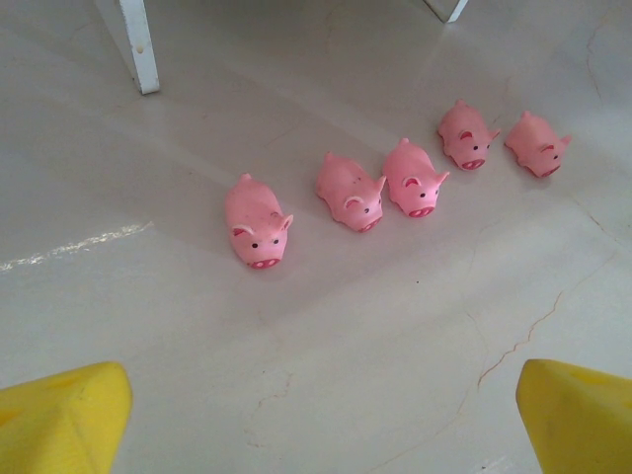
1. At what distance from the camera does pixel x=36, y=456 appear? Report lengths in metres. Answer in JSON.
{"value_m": 0.066}
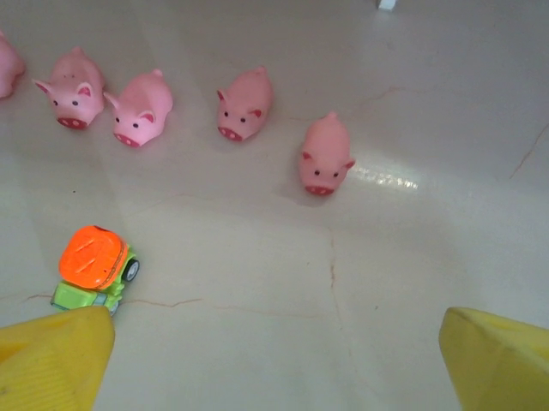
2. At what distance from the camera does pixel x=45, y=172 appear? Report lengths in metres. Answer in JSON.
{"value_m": 0.211}
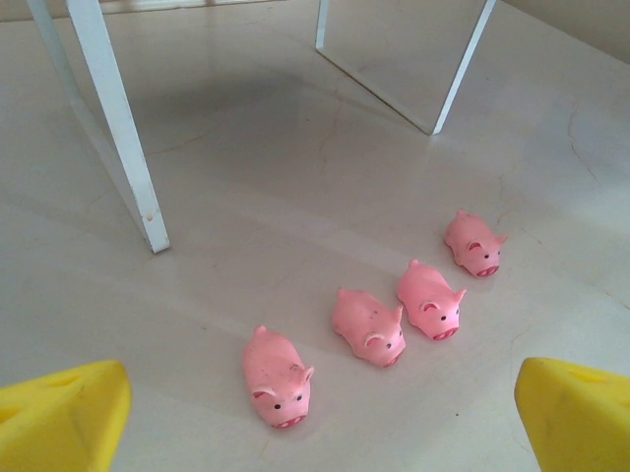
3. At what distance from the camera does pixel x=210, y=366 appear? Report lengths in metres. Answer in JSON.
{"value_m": 0.214}
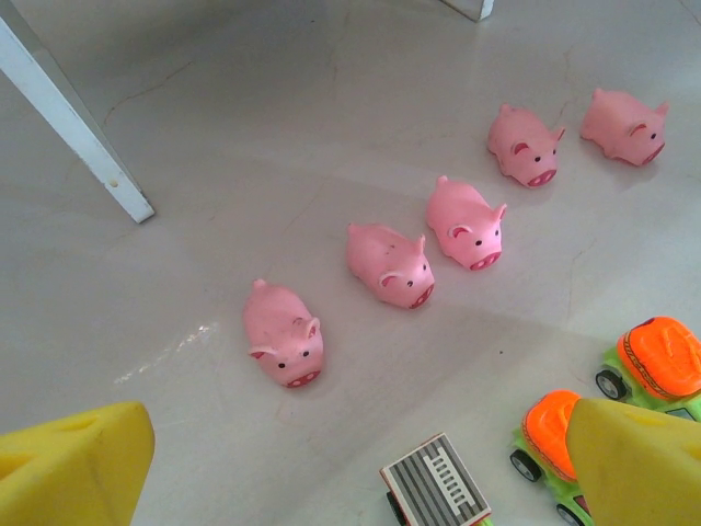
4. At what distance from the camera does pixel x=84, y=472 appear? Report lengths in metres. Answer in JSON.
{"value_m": 0.073}
